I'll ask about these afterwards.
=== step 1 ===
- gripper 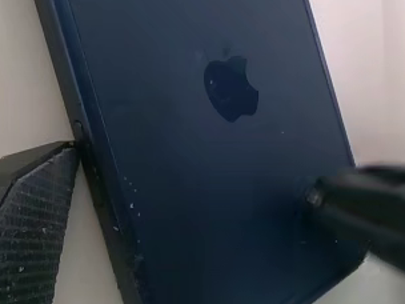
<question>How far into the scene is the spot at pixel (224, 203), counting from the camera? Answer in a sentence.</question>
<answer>The depth of the spot at pixel (224, 203) is 115 mm.</answer>
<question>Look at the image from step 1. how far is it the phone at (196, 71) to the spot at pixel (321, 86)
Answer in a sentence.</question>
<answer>The distance of the phone at (196, 71) from the spot at pixel (321, 86) is about 46 mm.</answer>
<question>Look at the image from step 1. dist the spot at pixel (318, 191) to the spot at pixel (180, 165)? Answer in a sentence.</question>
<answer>From the spot at pixel (318, 191) to the spot at pixel (180, 165) it is 41 mm.</answer>
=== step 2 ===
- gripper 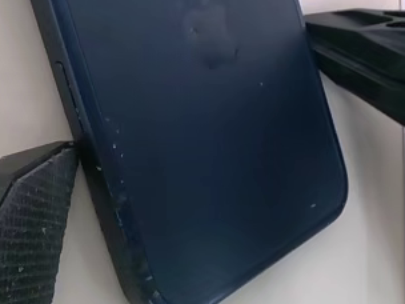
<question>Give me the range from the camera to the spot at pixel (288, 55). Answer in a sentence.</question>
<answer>In this image, the depth of the spot at pixel (288, 55) is roughly 138 mm.</answer>
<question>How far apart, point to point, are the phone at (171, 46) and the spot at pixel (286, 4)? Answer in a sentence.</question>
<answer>The straight-line distance between the phone at (171, 46) and the spot at pixel (286, 4) is 45 mm.</answer>
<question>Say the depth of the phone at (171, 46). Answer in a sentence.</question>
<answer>From the viewpoint of this photo, the phone at (171, 46) is 110 mm away.</answer>
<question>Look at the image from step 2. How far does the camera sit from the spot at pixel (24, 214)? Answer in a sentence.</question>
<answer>The spot at pixel (24, 214) lies at roughly 76 mm from the camera.</answer>
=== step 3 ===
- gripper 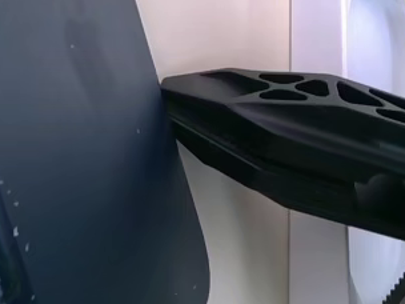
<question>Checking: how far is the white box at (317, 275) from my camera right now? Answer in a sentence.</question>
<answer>Relative to the camera, the white box at (317, 275) sits at a depth of 167 mm.</answer>
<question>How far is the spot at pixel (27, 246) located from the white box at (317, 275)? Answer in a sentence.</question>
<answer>A string stretched from the spot at pixel (27, 246) to the white box at (317, 275) would measure 122 mm.</answer>
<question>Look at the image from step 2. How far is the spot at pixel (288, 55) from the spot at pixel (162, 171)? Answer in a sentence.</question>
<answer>Between the spot at pixel (288, 55) and the spot at pixel (162, 171), the distance is 53 mm.</answer>
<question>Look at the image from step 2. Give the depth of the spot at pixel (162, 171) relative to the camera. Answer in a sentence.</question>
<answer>From where the picture was taken, the spot at pixel (162, 171) is about 105 mm away.</answer>
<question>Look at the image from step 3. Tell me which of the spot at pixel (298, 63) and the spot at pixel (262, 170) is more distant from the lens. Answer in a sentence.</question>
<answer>Between the spot at pixel (298, 63) and the spot at pixel (262, 170), the greater distance from the camera belongs to the spot at pixel (298, 63).</answer>
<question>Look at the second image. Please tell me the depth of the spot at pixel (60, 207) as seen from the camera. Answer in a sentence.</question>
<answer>From the lens, the spot at pixel (60, 207) is about 89 mm away.</answer>
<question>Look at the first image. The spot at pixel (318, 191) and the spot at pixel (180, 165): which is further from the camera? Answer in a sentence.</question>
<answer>Comparing the spot at pixel (180, 165) and the spot at pixel (318, 191), the more distant object is the spot at pixel (318, 191).</answer>
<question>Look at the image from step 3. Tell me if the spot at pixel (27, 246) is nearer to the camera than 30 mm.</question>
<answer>no</answer>
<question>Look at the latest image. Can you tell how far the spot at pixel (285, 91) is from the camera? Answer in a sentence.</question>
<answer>In camera coordinates, the spot at pixel (285, 91) has a depth of 124 mm.</answer>
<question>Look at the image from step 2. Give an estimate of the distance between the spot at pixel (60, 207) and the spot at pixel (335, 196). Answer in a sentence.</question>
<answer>The direct distance between the spot at pixel (60, 207) and the spot at pixel (335, 196) works out to 83 mm.</answer>
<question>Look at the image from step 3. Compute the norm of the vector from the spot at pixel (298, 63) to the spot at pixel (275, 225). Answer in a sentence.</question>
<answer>The 3D distance between the spot at pixel (298, 63) and the spot at pixel (275, 225) comes to 58 mm.</answer>
